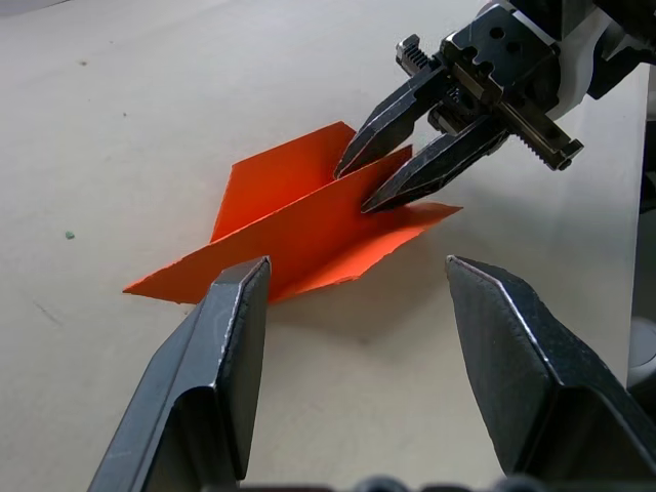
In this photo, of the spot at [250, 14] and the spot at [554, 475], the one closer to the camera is the spot at [554, 475].
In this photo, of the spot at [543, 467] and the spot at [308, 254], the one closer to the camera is the spot at [543, 467].
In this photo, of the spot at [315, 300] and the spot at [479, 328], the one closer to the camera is the spot at [479, 328].
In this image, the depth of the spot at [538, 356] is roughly 62 mm.
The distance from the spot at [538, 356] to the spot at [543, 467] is 19 mm.
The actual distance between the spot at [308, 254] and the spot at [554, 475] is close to 121 mm.
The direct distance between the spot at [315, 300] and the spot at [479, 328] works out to 99 mm.
